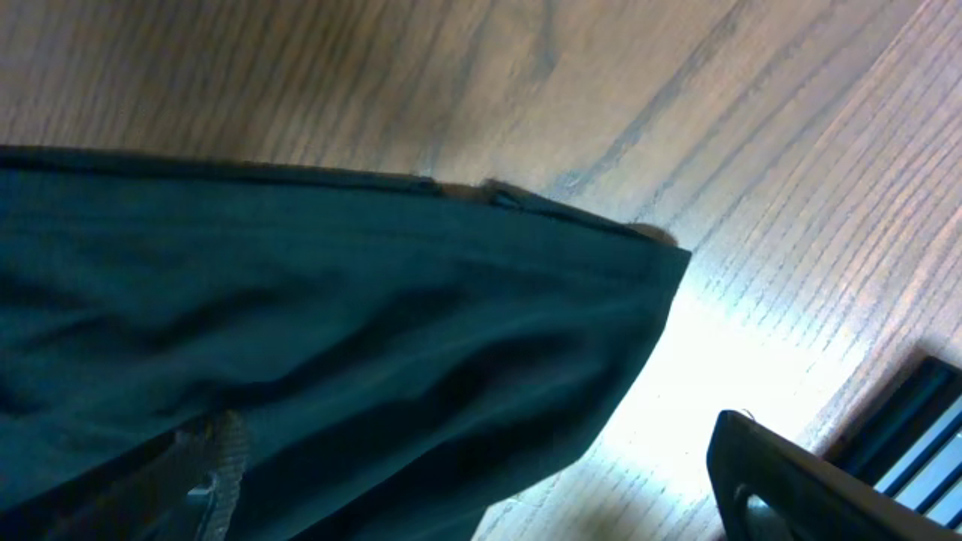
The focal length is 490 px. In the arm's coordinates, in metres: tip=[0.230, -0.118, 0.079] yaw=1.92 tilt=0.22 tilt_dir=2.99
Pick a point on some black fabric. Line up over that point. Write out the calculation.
Black fabric: pixel (418, 329)
Where the gripper would land: (451, 304)
Gap right in the image ≈ -0.012 m
Gap up in the image ≈ -0.009 m
Image right, in the arm's axes = (cos(yaw), sin(yaw)) = (cos(1.92), sin(1.92)) = (-0.342, 0.940)
Image up, in the arm's axes = (-sin(yaw), cos(yaw)) = (-0.940, -0.342)
Move = gap right × image right + gap up × image up = -0.012 × (-0.342, 0.940) + (-0.009) × (-0.940, -0.342) = (0.013, -0.008) m
Goal = tip + move = (0.230, -0.118) + (0.013, -0.008) = (0.243, -0.126) m
Distance to move = √(0.013² + (-0.008)²) = 0.015 m
Lined up before moving (within 0.02 m)? 0.015 < 0.02, so yes
